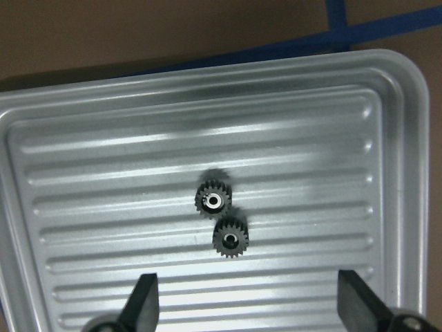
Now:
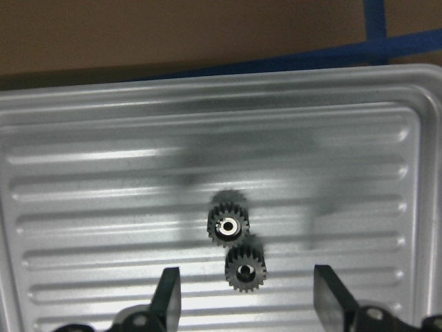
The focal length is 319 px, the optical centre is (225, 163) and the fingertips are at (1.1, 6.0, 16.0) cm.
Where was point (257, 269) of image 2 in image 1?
[240, 237]
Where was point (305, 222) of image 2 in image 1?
[282, 195]
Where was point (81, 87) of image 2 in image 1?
[81, 84]
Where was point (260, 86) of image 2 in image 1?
[236, 76]
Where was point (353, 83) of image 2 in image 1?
[318, 69]
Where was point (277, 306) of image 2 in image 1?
[262, 270]
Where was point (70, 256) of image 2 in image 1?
[80, 232]
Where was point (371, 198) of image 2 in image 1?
[341, 171]
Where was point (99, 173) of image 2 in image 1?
[100, 159]
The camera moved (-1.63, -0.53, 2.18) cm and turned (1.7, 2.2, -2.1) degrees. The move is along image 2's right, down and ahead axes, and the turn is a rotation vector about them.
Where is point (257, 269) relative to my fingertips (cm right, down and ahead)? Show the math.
Same point in image 1: (240, 237)
Lens distortion: small
Corrected for the turn = (240, 237) rotated by (-1.7, -2.2, 2.1) degrees = (225, 247)
Shift in x = 225 − 257 = -32 px
Pixels from centre = 225 − 225 = 0 px
Depth = (focal length × move right − pixels from centre × move ahead) ÷ shift = (319 × (-1.63) − 0 × 2.18) ÷ (-32) = (-519.97 − 0) ÷ (-32) = -519.97 ÷ (-32) = 16.2 cm
Right of the camera = (x − centre x) × depth ÷ focal length = (257 − 225) × 16.2 ÷ 319 = 1.6 cm
Down from the camera = (y − centre y) × depth ÷ focal length = (269 − 163) × 16.2 ÷ 319 = 5.4 cm
From the fingertips = (right, down, depth) − fingertips = (1.6, 5.4, 16.2) − (1.1, 6.0, 16.0) = (0.5, -0.6, 0.2) cm
Between the fingers? yes
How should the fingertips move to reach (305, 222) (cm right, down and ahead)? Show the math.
Same point in image 1: (282, 195)
Lens distortion: small
Corrected for the turn = (282, 195) rotated by (-1.7, -2.2, 2.1) degrees = (268, 206)
Shift in x = 268 − 305 = -37 px
Pixels from centre = 268 − 225 = 43 px
Depth = (focal length × move right − pixels from centre × move ahead) ÷ shift = (319 × (-1.63) − 43 × 2.18) ÷ (-37) = (-519.97 − 93.74) ÷ (-37) = -613.71 ÷ (-37) = 16.6 cm
Right of the camera = (x − centre x) × depth ÷ focal length = (305 − 225) × 16.6 ÷ 319 = 4.2 cm
Down from the camera = (y − centre y) × depth ÷ focal length = (222 − 163) × 16.6 ÷ 319 = 3.1 cm
From the fingertips = (right, down, depth) − fingertips = (4.2, 3.1, 16.6) − (1.1, 6.0, 16.0) = (3.1, -2.9, 0.6) cm
Between the fingers? no
